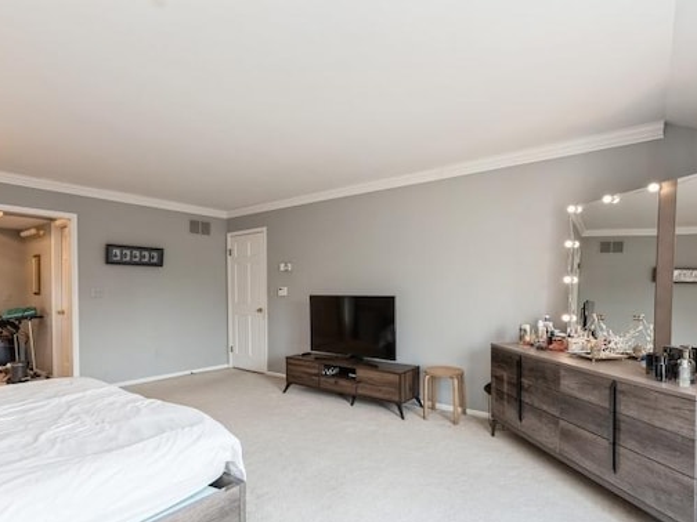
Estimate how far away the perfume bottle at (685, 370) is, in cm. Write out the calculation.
Opposite edges: (685, 348), (685, 387)
Physical size ≈ 19.6 cm
Size in pixels = 387 - 348 = 39 px
Focal length ≈ 410 px
Depth = focal length × physical size / size in pixels = 410 × 19.6 / 39 = 206.1 cm
